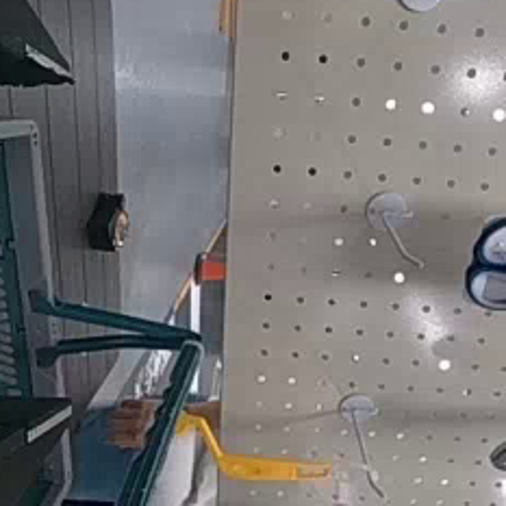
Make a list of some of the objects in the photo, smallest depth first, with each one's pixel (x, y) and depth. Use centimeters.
- yellow plastic tool: [237, 467]; 38.5 cm
- white pegboard hook: [387, 211]; 39.8 cm
- white pegboard hook: [355, 409]; 46.6 cm
- small black object: [107, 224]; 78.2 cm

